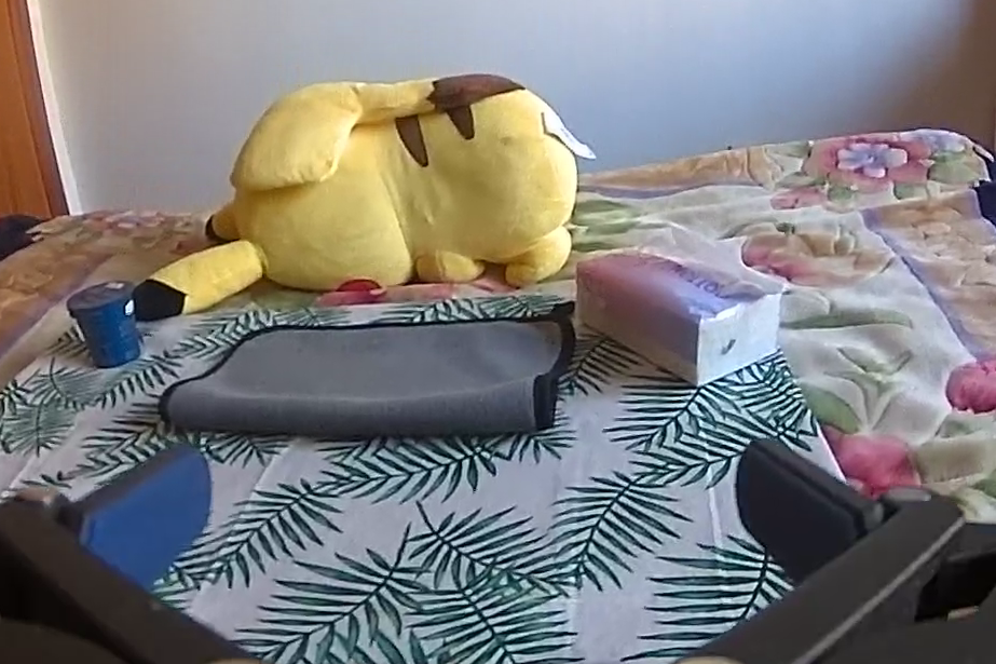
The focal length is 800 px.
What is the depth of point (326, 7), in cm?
176.4
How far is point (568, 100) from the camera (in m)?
1.768
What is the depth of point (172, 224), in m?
1.134
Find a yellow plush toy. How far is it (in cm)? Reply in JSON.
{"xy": [356, 181], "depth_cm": 81.6}
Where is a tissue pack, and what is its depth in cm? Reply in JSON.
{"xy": [704, 317], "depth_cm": 52.3}
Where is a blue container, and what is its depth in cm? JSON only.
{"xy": [98, 308], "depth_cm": 64.9}
